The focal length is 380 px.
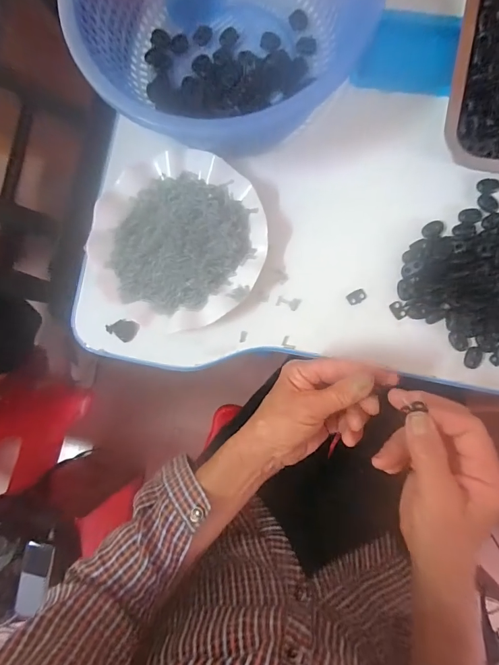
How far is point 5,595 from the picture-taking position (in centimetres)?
66.7

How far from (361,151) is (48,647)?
0.513 m

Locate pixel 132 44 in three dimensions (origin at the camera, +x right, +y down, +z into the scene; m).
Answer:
(-0.130, -0.320, 0.423)

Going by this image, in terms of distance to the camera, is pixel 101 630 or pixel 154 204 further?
pixel 154 204

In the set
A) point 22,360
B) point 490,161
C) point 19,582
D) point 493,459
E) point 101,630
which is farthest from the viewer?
point 22,360

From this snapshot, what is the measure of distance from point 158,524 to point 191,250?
0.258 m

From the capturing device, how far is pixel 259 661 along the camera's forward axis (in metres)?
0.281

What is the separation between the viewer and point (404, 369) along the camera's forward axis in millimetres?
387

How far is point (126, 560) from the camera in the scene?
33.2 cm

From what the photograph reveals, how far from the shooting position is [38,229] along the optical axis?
0.542 m

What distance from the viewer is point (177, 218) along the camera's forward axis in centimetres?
38.0

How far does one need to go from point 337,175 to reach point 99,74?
247mm

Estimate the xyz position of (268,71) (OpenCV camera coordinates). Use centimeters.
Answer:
(2.0, -28.1, 41.1)

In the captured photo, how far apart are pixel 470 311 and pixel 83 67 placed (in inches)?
16.52

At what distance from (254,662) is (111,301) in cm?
33.8

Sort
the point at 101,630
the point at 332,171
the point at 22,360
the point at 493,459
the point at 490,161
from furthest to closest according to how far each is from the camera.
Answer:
the point at 22,360, the point at 332,171, the point at 490,161, the point at 101,630, the point at 493,459

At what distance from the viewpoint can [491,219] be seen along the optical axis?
386 millimetres

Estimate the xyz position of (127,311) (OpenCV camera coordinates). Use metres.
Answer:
(-0.130, -0.022, 0.405)

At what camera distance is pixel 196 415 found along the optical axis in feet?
3.784

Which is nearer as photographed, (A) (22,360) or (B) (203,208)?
(B) (203,208)

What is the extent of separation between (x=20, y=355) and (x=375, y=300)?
2.754ft

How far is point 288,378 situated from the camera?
1.113ft

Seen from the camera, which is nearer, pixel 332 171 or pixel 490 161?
pixel 490 161
